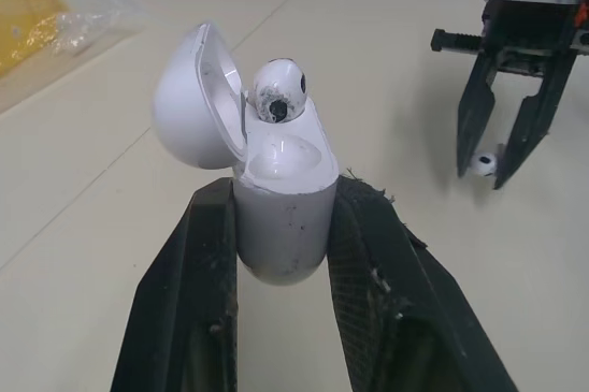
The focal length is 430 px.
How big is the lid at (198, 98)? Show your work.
Real span ~ 2.7 cm
Endpoints: (196, 29), (200, 167)
Span in pixels = sqrt((200 - 196)**2 + (167 - 29)**2) = 138 px
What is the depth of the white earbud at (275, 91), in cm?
9.3
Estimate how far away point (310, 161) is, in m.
0.079
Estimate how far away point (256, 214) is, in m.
0.077
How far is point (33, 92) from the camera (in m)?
0.427
